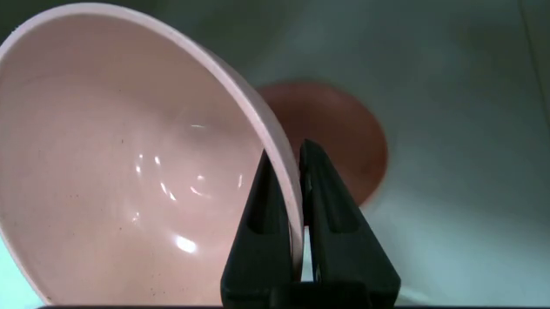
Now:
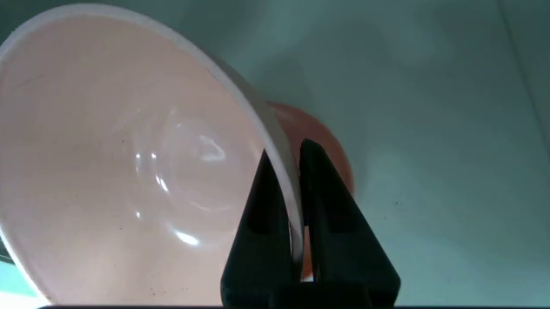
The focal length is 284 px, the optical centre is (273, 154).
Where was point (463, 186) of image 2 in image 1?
[484, 158]
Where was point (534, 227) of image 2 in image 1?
[539, 192]
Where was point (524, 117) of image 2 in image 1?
[541, 110]
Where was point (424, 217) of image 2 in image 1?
[450, 178]
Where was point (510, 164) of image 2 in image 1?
[525, 144]
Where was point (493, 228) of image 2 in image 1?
[506, 190]
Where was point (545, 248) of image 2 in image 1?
[545, 208]
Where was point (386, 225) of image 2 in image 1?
[419, 181]
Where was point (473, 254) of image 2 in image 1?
[488, 208]
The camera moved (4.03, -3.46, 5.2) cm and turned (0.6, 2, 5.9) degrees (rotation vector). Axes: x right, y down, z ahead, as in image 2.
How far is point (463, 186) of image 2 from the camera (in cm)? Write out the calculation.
In image 1: (484, 158)
Lens distortion: small
Corrected for the turn = (484, 158) rotated by (-0.6, -2, -5.9) degrees = (468, 140)
Shift in y = 140 − 186 = -46 px
Pixels from centre = 140 − 154 = -14 px
Depth = (focal length × move down − pixels from centre × move ahead) / shift = (284 × (-3.46) − (-14) × 5.2) / (-46) = (-982.64 − (-72.8)) / (-46) = -909.84 / (-46) = 19.8 cm
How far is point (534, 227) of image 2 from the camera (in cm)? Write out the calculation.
In image 1: (539, 192)
Lens distortion: small
Corrected for the turn = (539, 192) rotated by (-0.6, -2, -5.9) degrees = (524, 168)
Shift in y = 168 − 227 = -59 px
Pixels from centre = 168 − 154 = 14 px
Depth = (focal length × move down − pixels from centre × move ahead) / shift = (284 × (-3.46) − 14 × 5.2) / (-59) = (-982.64 − 72.8) / (-59) = -1055.44 / (-59) = 17.9 cm
